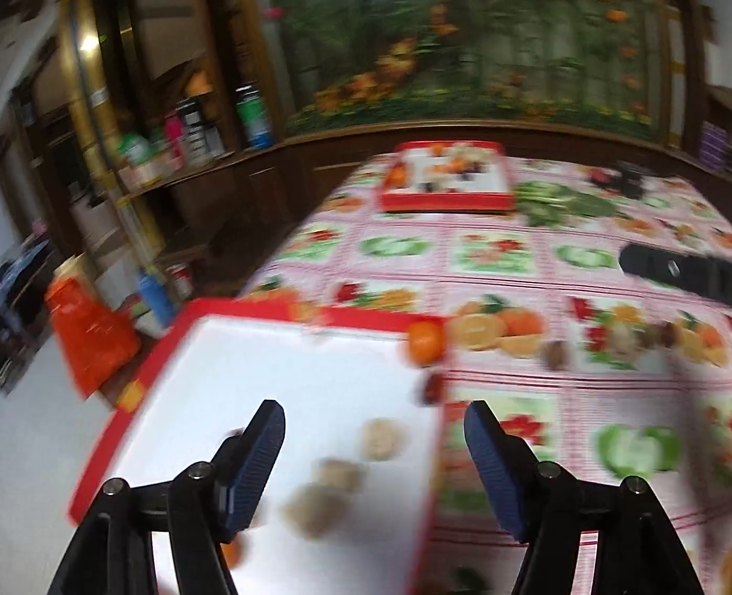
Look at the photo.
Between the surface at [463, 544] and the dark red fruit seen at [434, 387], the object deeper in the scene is the dark red fruit seen at [434, 387].
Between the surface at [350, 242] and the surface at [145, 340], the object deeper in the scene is the surface at [145, 340].
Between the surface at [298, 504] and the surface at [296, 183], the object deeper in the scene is the surface at [296, 183].
